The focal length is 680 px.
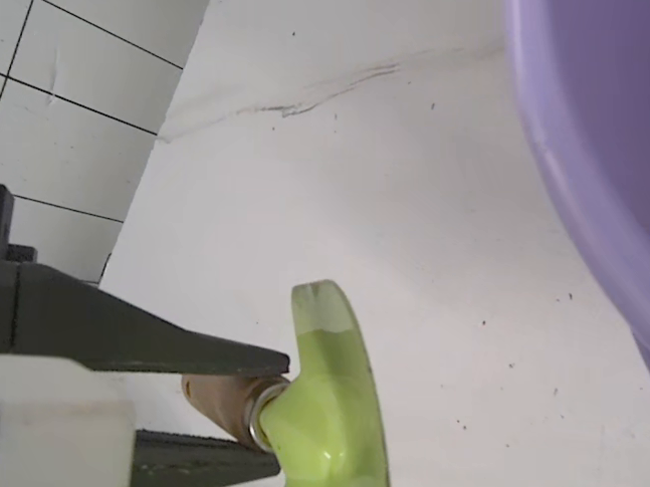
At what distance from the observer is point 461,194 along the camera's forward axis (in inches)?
13.58

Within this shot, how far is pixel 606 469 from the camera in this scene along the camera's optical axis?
26.6 centimetres

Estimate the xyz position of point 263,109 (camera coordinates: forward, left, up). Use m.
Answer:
(0.474, 0.040, 0.084)

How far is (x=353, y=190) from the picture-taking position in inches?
15.70

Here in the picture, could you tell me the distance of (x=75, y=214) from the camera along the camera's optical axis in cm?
62.0

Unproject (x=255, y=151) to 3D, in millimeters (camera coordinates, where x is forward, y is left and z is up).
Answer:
(472, 45, 58)

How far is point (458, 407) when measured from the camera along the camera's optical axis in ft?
1.050

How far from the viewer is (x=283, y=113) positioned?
45.8cm

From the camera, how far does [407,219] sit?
0.366 meters

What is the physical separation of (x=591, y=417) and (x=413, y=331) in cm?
10.2

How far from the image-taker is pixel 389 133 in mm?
389

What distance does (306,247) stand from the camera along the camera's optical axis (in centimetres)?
41.6

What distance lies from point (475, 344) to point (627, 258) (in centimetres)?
22.3

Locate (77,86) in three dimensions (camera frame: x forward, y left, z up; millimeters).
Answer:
(581, 199, 118)

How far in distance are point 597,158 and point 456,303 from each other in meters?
0.226

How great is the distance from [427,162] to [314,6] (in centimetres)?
15.5
